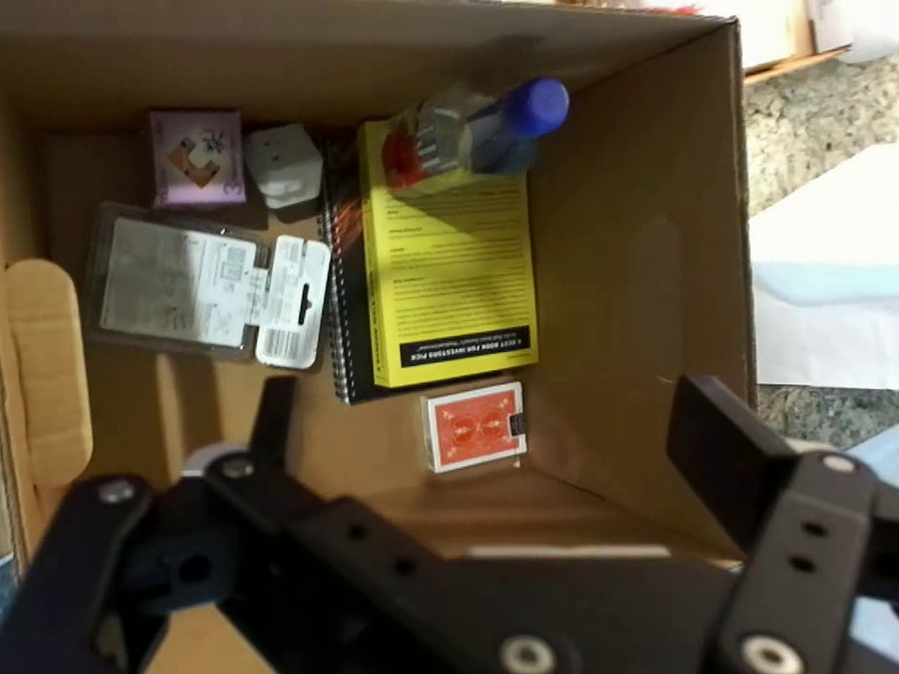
1. I need the width of the white block seen at (284, 168). I need it in centimeters. Number only.
5.5
2. How much is the distance from the white block seen at (284, 168) to the yellow book seen at (450, 271), in centimeters? Number only.
16.0
3. Is the purple carton seen at (195, 155) more than 2.6 cm in width?
yes
4. Tell which is farther away: the purple carton seen at (195, 155) or the yellow book seen at (450, 271).
yellow book
5. how far away is the blue cap seen at (540, 108) from the purple carton seen at (195, 155)
I need it in centimeters. Number only.
23.1
